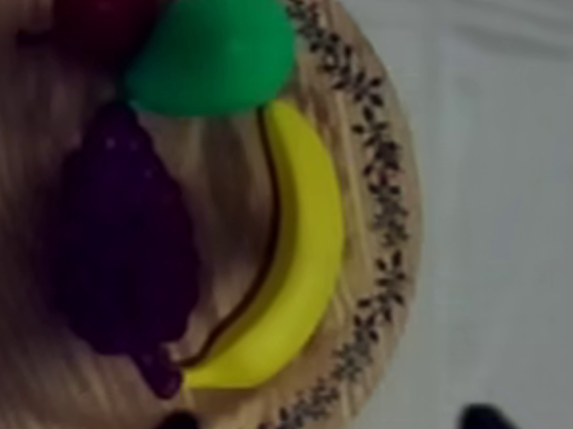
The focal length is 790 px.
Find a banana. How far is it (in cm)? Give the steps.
Position in the image: (263, 339)
Opposite edges: (240, 388), (318, 138)
Size in pixels = √((318 − 240)² + (388 − 138)²) = 262 px
Real size ≈ 12.1 cm
Depth = focal length × real size ÷ size in pixels = 790 × 12.1 ÷ 262 = 36.5 cm
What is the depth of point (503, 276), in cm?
45.2
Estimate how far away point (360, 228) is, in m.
0.394
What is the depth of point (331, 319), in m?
0.384
